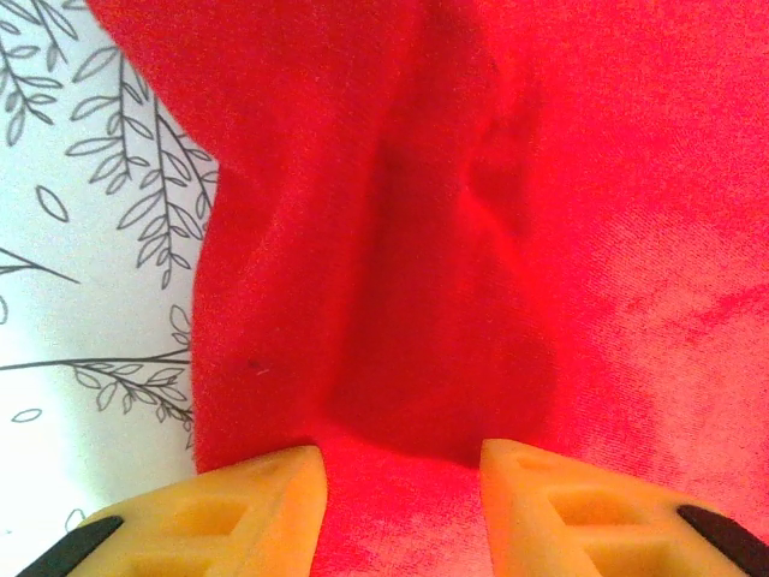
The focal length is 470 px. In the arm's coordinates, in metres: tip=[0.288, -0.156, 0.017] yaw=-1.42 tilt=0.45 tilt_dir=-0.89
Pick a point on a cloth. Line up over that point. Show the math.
Cloth: at (487, 227)
Spot straight below the gripper: (397, 460)
Error right in the picture: about 0.017 m
Error up in the picture: about 0.046 m
Picture right, in the arm's axes = (cos(yaw), sin(yaw)) = (cos(-1.42), sin(-1.42)) = (0.150, -0.989)
Picture up, in the arm's axes = (-sin(yaw), cos(yaw)) = (0.989, 0.150)
Move = error right * picture right + error up * picture up = 0.017 * (0.150, -0.989) + 0.046 * (0.989, 0.150) = (0.048, -0.010) m
New position = tip + move = (0.288, -0.156) + (0.048, -0.010) = (0.336, -0.166) m
Distance to move = sqrt(0.048^2 + (-0.010)^2) = 0.049 m
Lined up before moving (within 0.02 m)? 0.049 >= 0.02, so no
